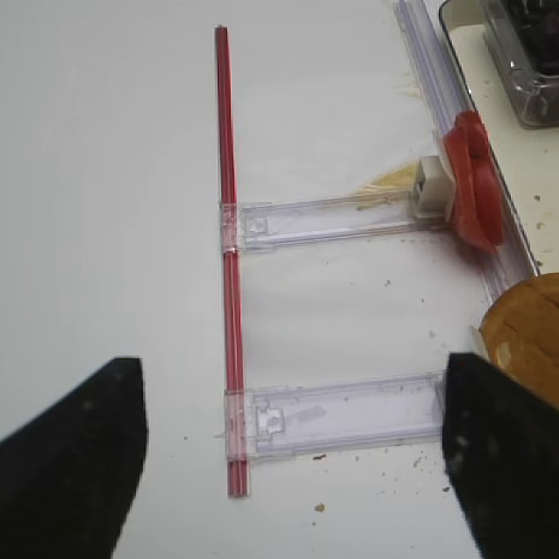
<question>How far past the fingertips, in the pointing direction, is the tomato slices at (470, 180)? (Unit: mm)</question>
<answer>~238 mm</answer>
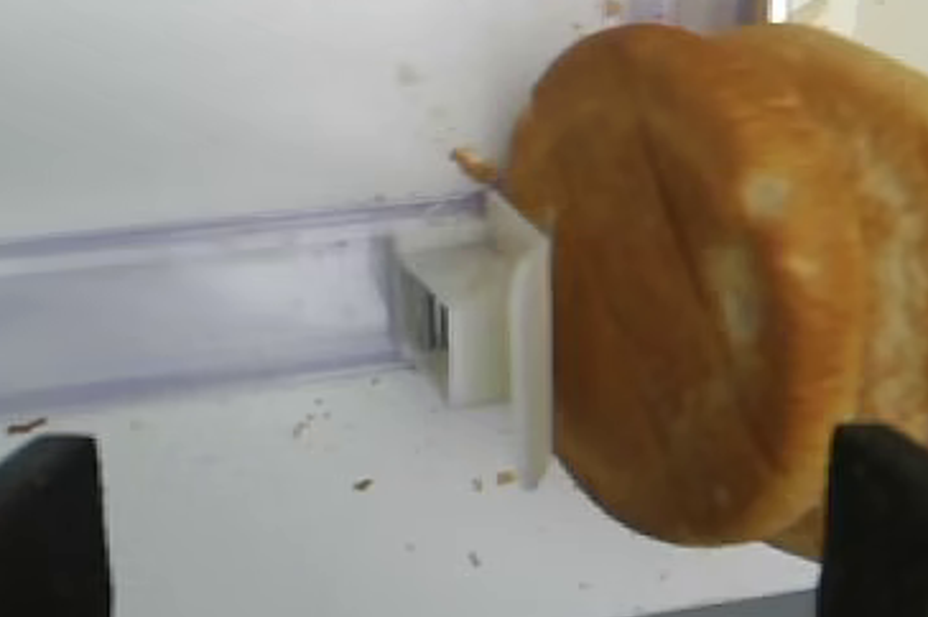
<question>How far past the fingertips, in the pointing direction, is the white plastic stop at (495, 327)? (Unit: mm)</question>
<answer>~87 mm</answer>
